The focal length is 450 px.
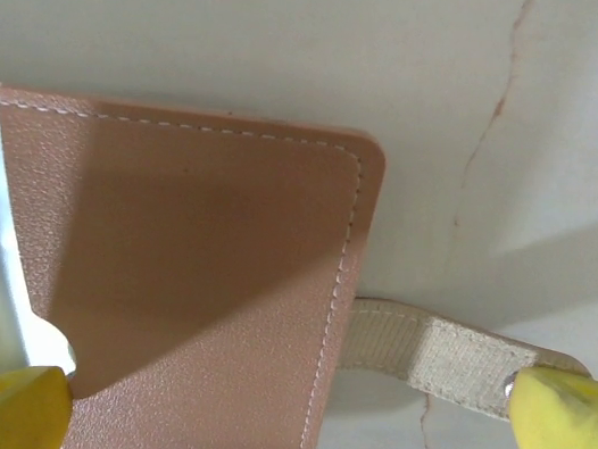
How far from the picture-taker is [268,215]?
3.03 inches

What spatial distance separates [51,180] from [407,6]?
65mm

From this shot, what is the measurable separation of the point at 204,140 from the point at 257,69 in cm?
1.6

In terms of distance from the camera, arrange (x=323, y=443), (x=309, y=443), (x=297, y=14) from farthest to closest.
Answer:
(x=323, y=443), (x=309, y=443), (x=297, y=14)

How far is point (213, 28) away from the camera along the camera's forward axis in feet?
0.236

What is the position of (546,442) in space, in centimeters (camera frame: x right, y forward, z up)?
(4.6, 8.4, -4.1)

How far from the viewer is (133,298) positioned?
84mm

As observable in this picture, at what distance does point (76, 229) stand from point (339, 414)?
8.0 cm

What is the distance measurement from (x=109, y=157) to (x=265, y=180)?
26mm

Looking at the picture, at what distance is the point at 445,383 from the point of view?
0.110 metres

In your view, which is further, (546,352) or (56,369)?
(546,352)

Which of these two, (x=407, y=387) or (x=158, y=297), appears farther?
(x=407, y=387)

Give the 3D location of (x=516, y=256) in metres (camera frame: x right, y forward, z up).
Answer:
(0.046, 0.097, -0.007)

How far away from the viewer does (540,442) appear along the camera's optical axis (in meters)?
0.085

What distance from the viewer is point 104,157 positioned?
2.85 inches

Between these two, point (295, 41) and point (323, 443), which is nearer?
point (295, 41)

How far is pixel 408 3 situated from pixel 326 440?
10.7 centimetres

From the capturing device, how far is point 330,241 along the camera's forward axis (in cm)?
7.9

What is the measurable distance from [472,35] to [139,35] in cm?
5.5

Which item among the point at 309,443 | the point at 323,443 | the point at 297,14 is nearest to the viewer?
the point at 297,14

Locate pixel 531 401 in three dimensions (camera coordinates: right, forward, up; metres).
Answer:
(0.046, 0.088, -0.035)

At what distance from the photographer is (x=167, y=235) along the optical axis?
7.9 cm

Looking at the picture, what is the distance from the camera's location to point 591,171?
0.088m
